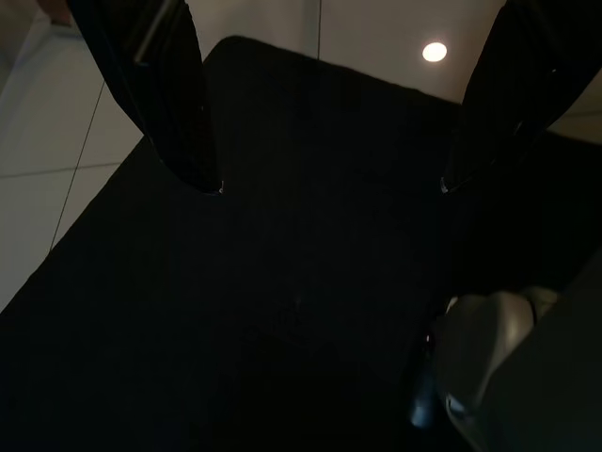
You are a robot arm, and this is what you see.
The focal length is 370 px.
How much distance separates the camera from pixel (303,23) (millimeters)? No need to be exact.
859mm
Taking 2000mm as the threshold, is pixel (57,232) beyond it from the camera? Answer yes or no.
No
Tell me the distance from the viewpoint to pixel (40,180). (Unit: millimeters) No need to be exact.
829mm
What's the camera's distance to pixel (59,224) (millimeters)? No need to be exact.
754mm
So how far away from us is pixel (7,109) in this picture (millimeters)? No need to be exact.
957mm
Straight-line distance, pixel (7,109) to pixel (57,232) (millimeters)? No need to be exact.
469mm
Estimate how far from the lens pixel (166,51) is. (Unit: millimeters) No need to be exact.
69mm
